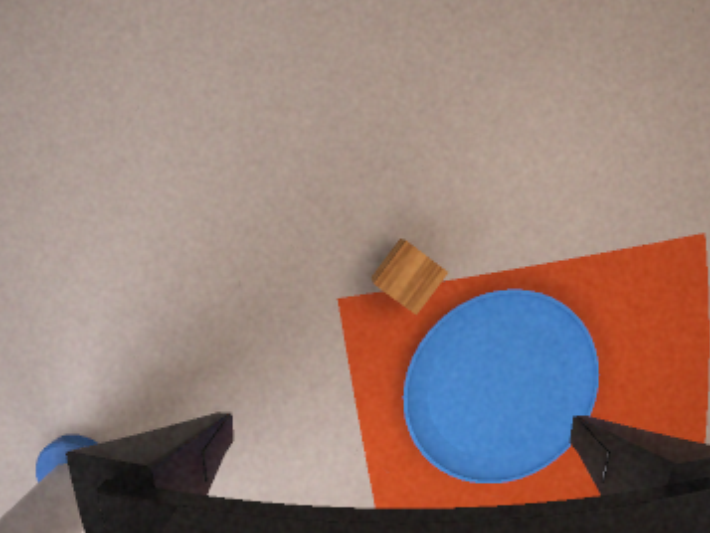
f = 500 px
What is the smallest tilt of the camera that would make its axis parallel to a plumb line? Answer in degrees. 5 degrees
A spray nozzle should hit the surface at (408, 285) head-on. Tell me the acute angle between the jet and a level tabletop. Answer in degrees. 90 degrees
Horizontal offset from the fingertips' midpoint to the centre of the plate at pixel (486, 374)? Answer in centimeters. 12.3 cm
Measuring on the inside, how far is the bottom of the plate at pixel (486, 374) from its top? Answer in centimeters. 0.9 cm
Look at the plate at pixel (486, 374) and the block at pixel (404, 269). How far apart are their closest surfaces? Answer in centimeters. 2.1 cm
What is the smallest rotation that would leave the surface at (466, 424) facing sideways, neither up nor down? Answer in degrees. 90 degrees
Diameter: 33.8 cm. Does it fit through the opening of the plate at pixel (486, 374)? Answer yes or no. no
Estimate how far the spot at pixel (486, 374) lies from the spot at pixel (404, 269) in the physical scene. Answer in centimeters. 11.4 cm
